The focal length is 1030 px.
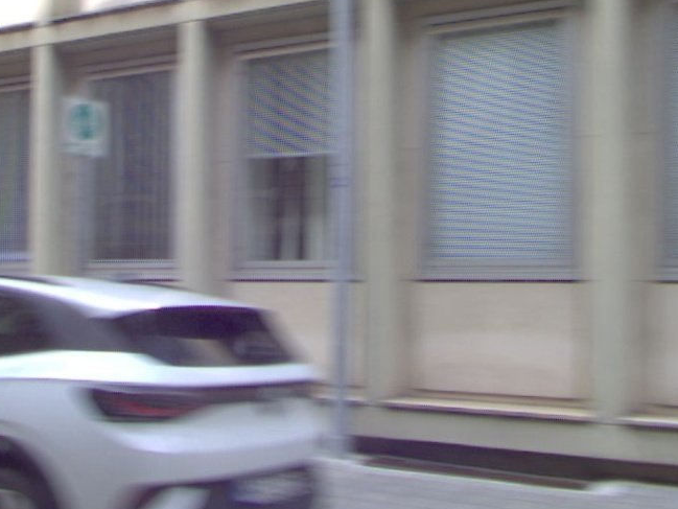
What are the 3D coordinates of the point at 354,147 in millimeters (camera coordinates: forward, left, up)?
(9405, -121, 935)

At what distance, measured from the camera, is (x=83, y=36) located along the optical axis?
10548mm

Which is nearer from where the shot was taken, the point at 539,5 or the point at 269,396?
the point at 269,396

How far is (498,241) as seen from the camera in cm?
896

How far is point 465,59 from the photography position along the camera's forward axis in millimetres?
9137

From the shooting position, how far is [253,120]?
10182mm

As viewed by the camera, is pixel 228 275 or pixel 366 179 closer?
pixel 366 179

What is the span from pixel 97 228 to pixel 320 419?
631 cm

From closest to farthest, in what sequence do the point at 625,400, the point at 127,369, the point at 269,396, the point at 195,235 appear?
1. the point at 127,369
2. the point at 269,396
3. the point at 625,400
4. the point at 195,235

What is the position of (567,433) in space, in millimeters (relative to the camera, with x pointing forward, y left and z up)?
(8272, -1750, -1334)

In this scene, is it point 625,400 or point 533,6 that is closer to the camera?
point 625,400

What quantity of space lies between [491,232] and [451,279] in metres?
0.51

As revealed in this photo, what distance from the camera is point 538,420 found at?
27.4 ft

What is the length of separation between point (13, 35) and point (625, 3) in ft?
21.1

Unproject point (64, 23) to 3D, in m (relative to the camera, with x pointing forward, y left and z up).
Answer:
(10.74, 2.95, 2.39)

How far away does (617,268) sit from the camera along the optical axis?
26.8 feet

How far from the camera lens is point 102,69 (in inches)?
423

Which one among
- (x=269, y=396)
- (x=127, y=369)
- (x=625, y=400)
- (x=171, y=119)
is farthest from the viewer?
(x=171, y=119)

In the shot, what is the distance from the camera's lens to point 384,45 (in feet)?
29.7

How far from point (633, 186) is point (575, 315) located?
1.08 meters

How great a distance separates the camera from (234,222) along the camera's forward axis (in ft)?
32.9

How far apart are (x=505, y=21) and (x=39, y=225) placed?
5.18 meters

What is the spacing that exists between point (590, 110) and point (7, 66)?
21.5 feet
